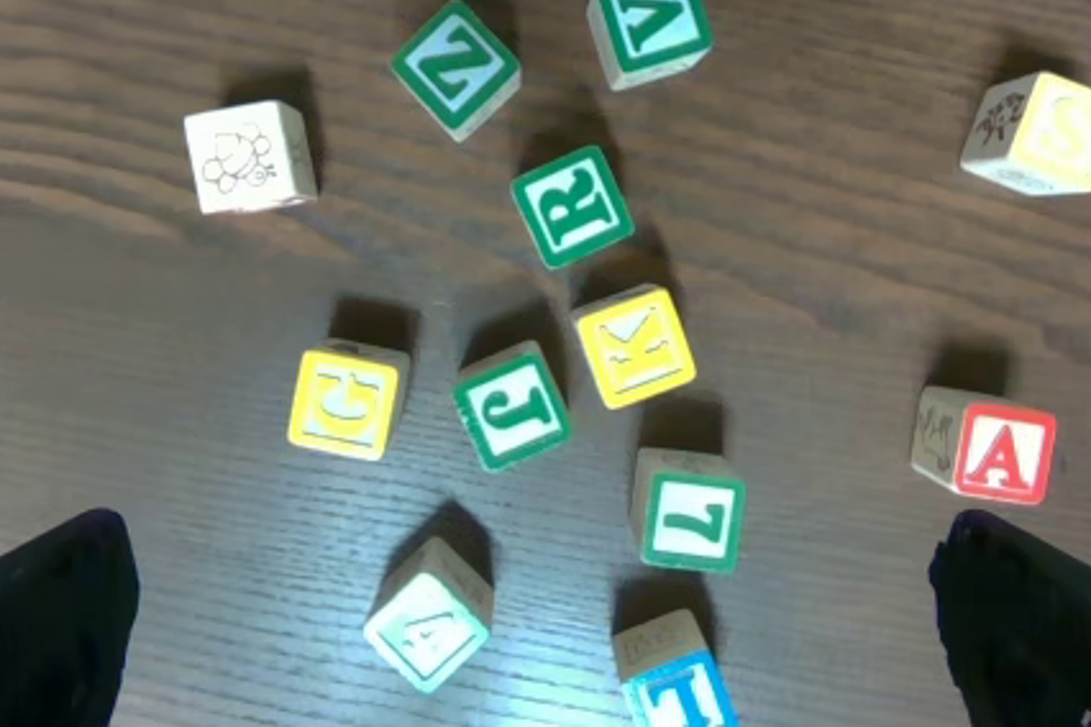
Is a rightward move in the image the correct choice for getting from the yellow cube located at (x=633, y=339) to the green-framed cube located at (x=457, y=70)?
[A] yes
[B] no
B
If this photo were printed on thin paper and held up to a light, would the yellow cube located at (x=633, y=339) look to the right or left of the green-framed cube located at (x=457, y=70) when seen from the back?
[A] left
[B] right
A
